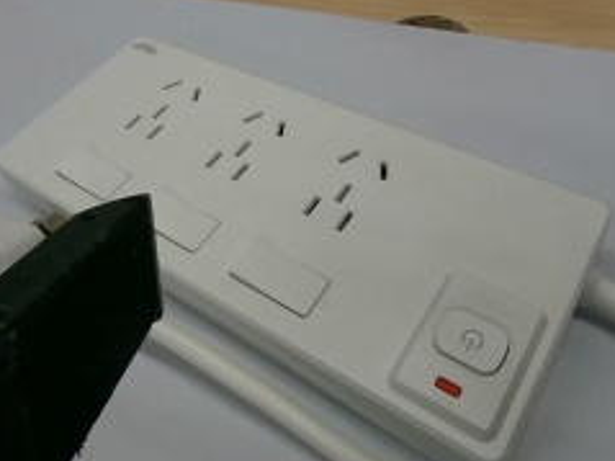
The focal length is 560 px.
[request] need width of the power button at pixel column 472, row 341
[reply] Close to 1.8 cm.
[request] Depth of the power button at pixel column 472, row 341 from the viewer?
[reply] Around 14.5 cm.
